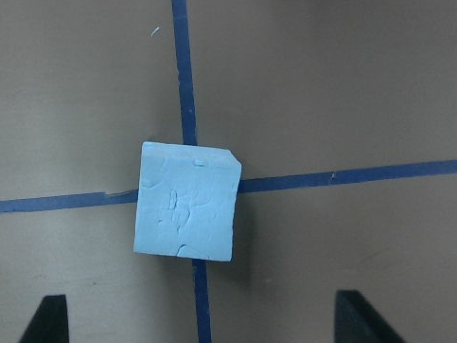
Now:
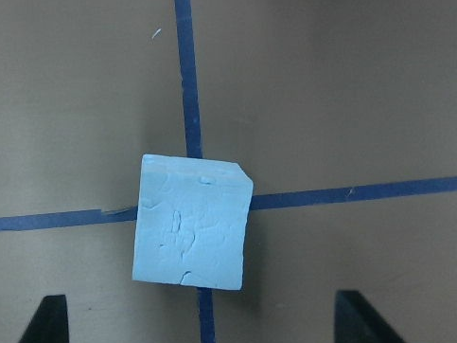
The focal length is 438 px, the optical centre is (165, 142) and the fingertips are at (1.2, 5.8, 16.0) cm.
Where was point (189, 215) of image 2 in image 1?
[184, 194]
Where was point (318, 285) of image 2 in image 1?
[304, 261]
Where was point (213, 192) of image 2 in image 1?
[206, 174]
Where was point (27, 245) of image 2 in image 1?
[38, 225]
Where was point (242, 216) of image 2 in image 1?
[232, 195]
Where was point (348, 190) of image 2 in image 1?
[330, 175]
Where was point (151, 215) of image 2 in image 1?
[151, 194]
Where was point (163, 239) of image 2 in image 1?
[161, 215]
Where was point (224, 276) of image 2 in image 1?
[216, 248]
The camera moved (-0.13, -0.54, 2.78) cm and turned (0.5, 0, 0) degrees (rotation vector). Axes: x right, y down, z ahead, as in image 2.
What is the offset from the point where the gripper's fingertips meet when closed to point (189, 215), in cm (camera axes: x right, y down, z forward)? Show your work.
In image 1: (184, 194)
Lens distortion: small
Corrected for the turn = (184, 194) rotated by (-0.5, 0, 0) degrees = (184, 198)
Shift in y = 198 - 215 = -17 px
Pixels from centre = 198 - 142 = 56 px
Depth = (focal length * move down - pixels from centre * move ahead) / shift = (438 * (-0.54) - 56 * 2.78) / (-17) = (-236.52 - 155.68) / (-17) = -392.2 / (-17) = 23.1 cm
Right of the camera = (x - centre x) * depth / focal length = (189 - 165) * 23.1 / 438 = 1.3 cm
Down from the camera = (y - centre y) * depth / focal length = (215 - 142) * 23.1 / 438 = 3.9 cm
Offset = (right, down, depth) - fingertips = (1.3, 3.9, 23.1) - (1.2, 5.8, 16.0) = (0.1, -1.9, 7.1) cm
If I closed now, would that point be between the fingertips? no
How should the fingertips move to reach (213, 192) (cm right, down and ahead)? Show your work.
In image 1: (206, 174)
Lens distortion: small
Corrected for the turn = (206, 174) rotated by (-0.5, 0, 0) degrees = (206, 178)
Shift in y = 178 - 192 = -14 px
Pixels from centre = 178 - 142 = 36 px
Depth = (focal length * move down - pixels from centre * move ahead) / shift = (438 * (-0.54) - 36 * 2.78) / (-14) = (-236.52 - 100.08) / (-14) = -336.6 / (-14) = 24.0 cm
Right of the camera = (x - centre x) * depth / focal length = (213 - 165) * 24.0 / 438 = 2.6 cm
Down from the camera = (y - centre y) * depth / focal length = (192 - 142) * 24.0 / 438 = 2.7 cm
Offset = (right, down, depth) - fingertips = (2.6, 2.7, 24.0) - (1.2, 5.8, 16.0) = (1.4, -3.1, 8.0) cm
If I closed now, would that point be between the fingertips? no
